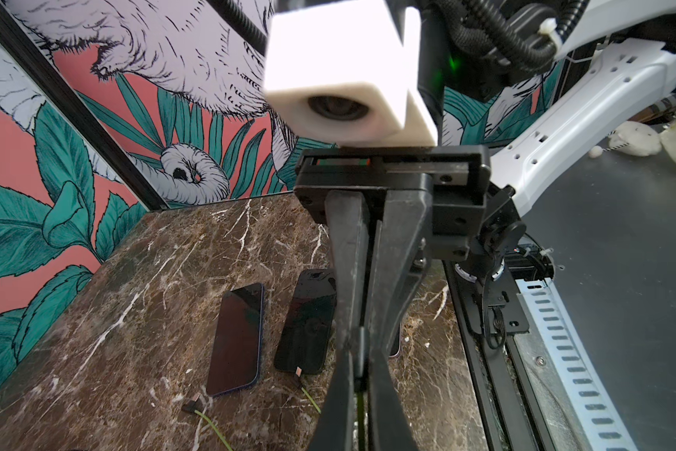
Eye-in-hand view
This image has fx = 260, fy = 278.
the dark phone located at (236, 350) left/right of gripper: Left.
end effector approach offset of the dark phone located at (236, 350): 19.0 cm.
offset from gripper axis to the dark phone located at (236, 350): 17.8 cm left; 24.4 cm down.
